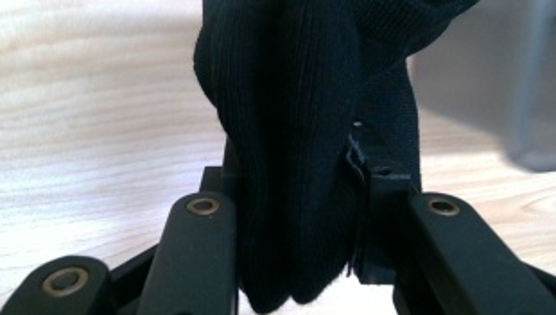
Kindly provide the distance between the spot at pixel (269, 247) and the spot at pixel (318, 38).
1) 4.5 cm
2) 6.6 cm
1
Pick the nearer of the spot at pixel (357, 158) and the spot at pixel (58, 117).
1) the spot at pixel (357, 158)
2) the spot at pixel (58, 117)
1
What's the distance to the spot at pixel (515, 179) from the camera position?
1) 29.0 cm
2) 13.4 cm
1
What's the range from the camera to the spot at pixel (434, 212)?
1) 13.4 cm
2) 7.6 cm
2
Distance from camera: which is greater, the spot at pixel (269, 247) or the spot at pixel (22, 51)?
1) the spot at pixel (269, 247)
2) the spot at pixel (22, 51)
2
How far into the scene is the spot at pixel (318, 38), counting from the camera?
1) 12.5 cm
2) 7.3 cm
2
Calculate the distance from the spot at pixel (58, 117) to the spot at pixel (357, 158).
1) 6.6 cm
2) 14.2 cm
2
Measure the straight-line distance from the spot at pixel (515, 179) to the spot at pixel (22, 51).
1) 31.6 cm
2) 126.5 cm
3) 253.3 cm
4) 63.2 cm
1
